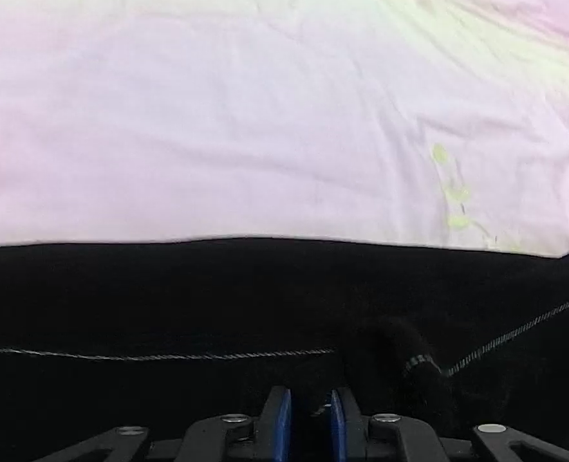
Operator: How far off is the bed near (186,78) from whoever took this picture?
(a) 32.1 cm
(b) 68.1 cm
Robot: (a)
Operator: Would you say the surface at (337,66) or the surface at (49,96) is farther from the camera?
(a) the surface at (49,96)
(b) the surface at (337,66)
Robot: (b)
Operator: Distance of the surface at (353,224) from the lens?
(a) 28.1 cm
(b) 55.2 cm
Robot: (a)
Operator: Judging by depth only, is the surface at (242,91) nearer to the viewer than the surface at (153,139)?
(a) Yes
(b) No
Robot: (b)
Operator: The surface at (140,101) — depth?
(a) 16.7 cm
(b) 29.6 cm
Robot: (b)
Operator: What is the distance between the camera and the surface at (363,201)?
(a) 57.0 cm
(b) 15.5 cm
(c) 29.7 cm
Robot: (c)
